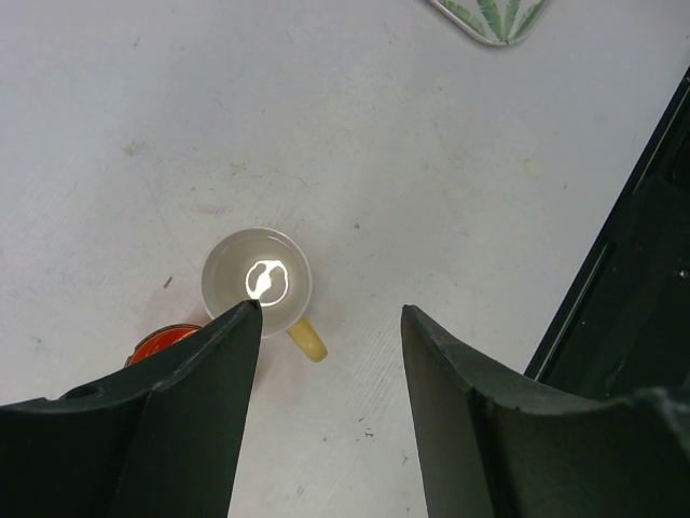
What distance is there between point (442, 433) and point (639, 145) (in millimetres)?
494

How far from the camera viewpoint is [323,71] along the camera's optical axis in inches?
16.37

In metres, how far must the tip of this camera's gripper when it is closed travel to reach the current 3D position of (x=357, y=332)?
0.264

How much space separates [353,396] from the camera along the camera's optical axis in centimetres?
40.5

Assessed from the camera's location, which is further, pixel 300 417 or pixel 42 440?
pixel 300 417

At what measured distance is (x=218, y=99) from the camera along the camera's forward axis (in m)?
0.404

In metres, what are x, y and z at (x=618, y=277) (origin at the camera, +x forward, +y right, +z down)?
(0.437, 0.287, 0.015)

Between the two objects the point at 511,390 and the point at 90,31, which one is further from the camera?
the point at 90,31

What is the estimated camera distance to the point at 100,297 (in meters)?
0.384

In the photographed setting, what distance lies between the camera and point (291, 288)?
39.8 centimetres

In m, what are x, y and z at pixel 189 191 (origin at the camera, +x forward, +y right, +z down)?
(0.397, -0.144, -0.068)

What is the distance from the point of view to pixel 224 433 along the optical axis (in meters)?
0.110

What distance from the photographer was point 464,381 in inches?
3.15

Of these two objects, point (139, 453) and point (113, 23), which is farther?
point (113, 23)

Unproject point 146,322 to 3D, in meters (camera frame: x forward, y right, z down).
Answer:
(0.388, -0.181, 0.054)

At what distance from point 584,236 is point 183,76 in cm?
43.2

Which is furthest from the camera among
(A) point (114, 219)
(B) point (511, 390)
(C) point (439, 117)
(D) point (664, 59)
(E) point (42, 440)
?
(D) point (664, 59)

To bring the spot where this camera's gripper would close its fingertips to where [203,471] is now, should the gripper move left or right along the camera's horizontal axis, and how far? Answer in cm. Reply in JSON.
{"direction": "left", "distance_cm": 2.6}

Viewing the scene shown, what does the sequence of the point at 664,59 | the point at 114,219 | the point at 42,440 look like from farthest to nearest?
the point at 664,59 → the point at 114,219 → the point at 42,440

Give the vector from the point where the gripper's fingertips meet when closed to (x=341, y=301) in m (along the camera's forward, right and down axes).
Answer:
(0.258, 0.004, 0.019)

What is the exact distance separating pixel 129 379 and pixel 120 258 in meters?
0.347

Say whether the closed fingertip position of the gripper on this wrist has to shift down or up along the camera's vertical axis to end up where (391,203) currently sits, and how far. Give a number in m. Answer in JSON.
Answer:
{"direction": "up", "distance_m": 0.076}

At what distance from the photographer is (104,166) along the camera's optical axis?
0.390m

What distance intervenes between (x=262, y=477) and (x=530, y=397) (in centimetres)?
38.3

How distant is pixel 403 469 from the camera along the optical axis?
40.7 cm

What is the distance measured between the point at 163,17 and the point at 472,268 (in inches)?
15.19

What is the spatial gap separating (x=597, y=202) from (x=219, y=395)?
1.505 feet
